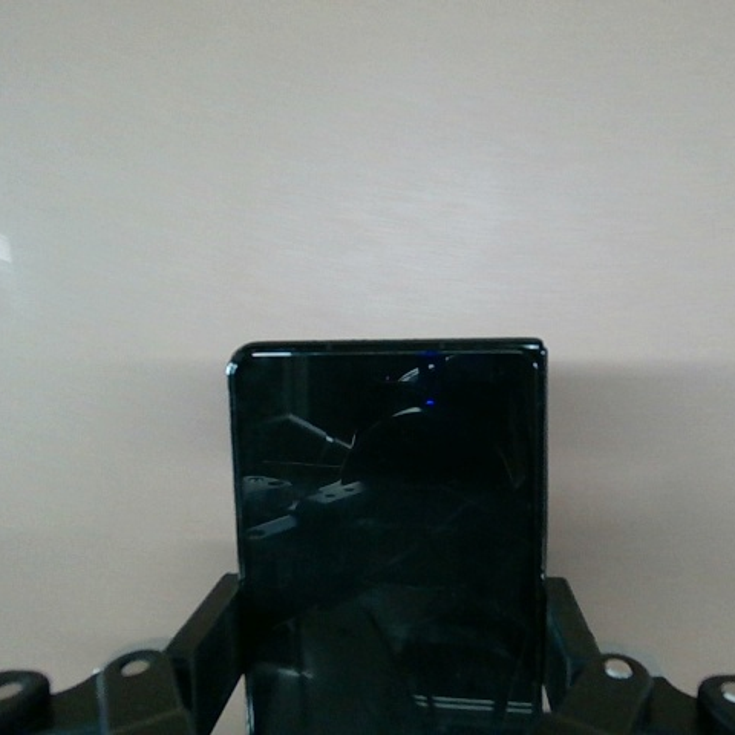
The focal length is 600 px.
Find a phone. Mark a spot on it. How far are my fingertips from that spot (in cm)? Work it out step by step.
Where the fingertips would meet: at (394, 598), depth ≈ 16.4 cm
Phone: at (391, 458), depth ≈ 12.8 cm
Ahead = object depth - fingertip depth = 12.8 - 16.4 = -3.6 cm
Right of the fingertips ≈ 0.2 cm
Down from the fingertips ≈ -4.4 cm
Straight-line distance = √(ahead² + right² + down²) = √((-3.6)² + 0.2² + (-4.4)²) = 5.7 cm
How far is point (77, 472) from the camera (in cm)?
21.7
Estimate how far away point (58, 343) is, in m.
0.21
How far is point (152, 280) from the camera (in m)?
0.21
